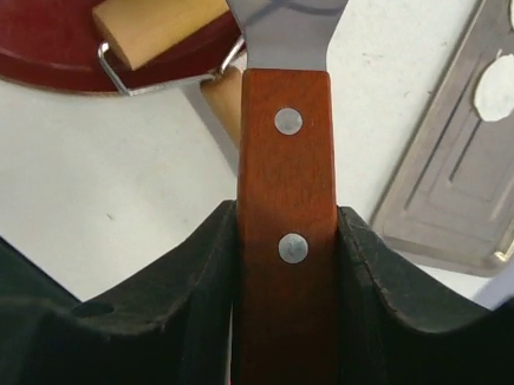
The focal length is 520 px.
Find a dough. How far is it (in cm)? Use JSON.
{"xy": [502, 80], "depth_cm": 52.1}
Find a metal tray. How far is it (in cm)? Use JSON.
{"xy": [470, 182], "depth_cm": 56.0}
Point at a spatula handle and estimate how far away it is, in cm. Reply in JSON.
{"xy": [286, 379], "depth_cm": 10.5}
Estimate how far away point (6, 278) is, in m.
0.340
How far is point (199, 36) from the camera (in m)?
0.324
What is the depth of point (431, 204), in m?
0.540
